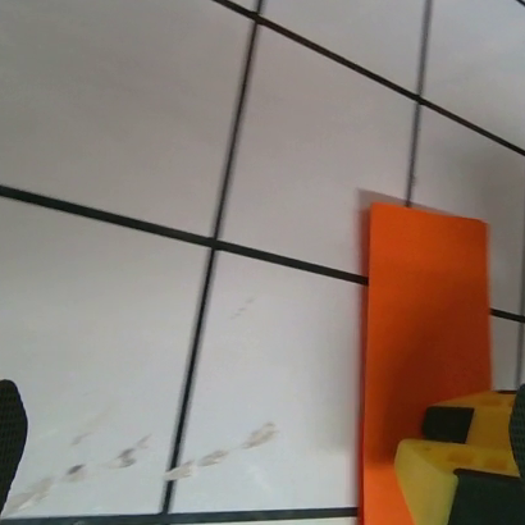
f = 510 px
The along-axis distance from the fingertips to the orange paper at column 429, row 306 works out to 0.139 m.
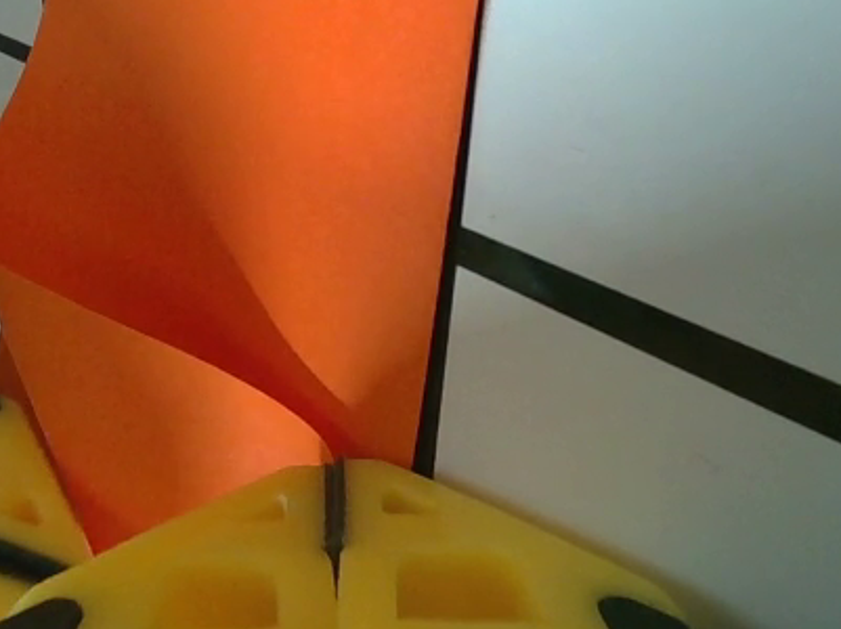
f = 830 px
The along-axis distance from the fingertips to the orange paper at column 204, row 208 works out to 0.034 m.
